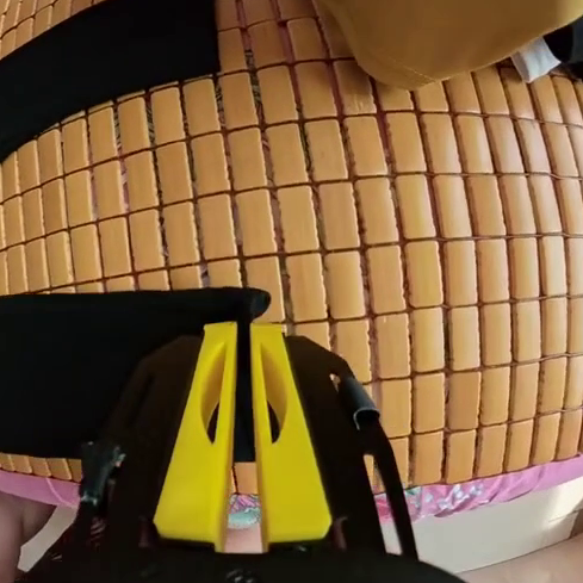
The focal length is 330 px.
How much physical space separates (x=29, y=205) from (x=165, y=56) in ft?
0.505

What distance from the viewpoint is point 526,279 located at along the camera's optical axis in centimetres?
19.6

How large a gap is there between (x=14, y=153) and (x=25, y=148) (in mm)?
14

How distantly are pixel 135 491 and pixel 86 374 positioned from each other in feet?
0.623

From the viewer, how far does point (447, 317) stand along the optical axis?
0.201 metres

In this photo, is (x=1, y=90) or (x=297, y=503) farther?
(x=1, y=90)

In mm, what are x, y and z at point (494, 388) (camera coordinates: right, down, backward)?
(140, 61, -200)

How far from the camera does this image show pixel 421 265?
199 mm

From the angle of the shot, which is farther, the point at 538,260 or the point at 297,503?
the point at 538,260

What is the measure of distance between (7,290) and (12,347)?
49 mm

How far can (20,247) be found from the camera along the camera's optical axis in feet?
0.683

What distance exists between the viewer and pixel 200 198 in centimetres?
20.2

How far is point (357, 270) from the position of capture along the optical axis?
201 mm

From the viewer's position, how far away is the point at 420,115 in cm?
19.4

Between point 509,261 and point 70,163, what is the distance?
31.3 centimetres

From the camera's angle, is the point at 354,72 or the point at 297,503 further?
the point at 354,72

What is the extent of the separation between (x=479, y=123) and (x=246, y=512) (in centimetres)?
33.0

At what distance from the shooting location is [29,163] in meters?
0.204

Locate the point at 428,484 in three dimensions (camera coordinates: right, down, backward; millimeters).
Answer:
(104, 135, -206)

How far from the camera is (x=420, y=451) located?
0.204m

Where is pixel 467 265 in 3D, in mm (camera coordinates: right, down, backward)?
(112, -18, -198)
